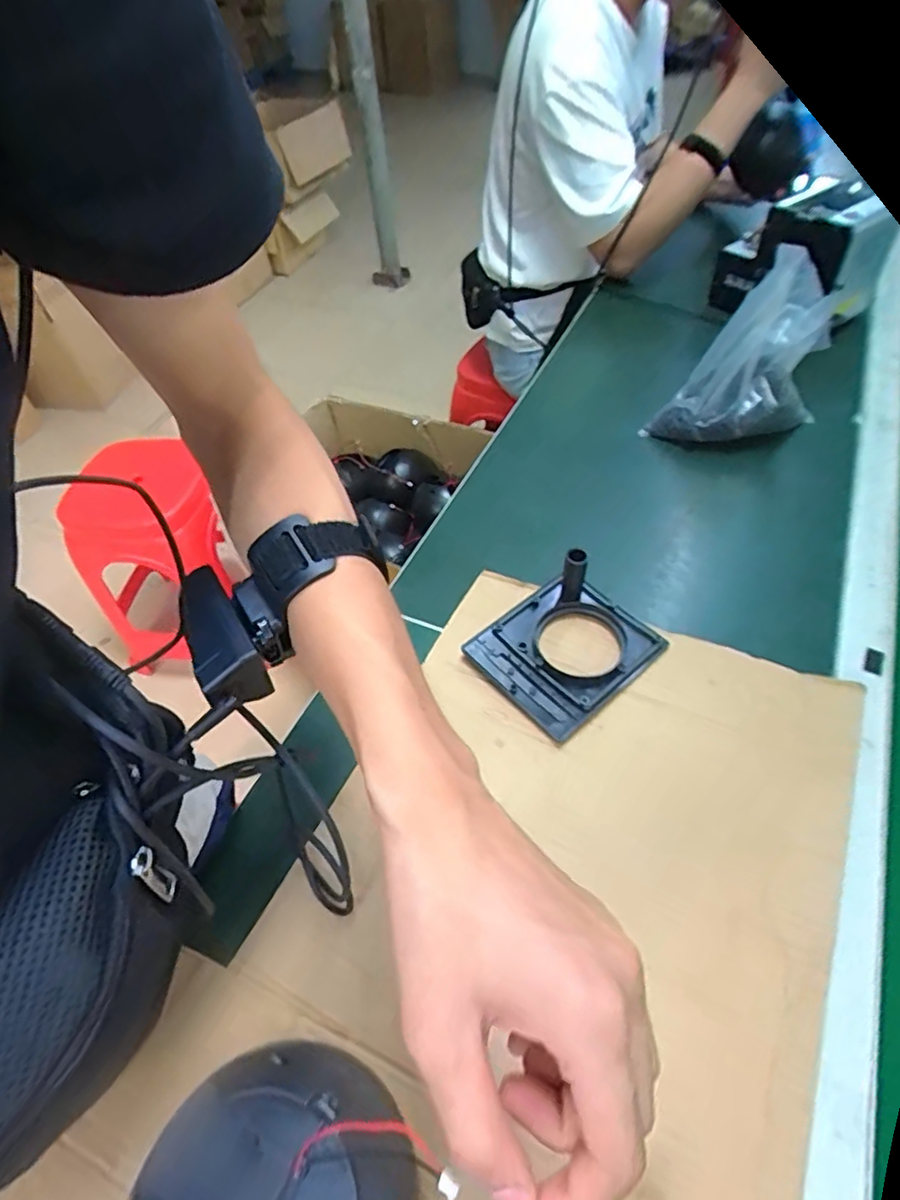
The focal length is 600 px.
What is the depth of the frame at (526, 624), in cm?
51.5
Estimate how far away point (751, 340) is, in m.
0.622
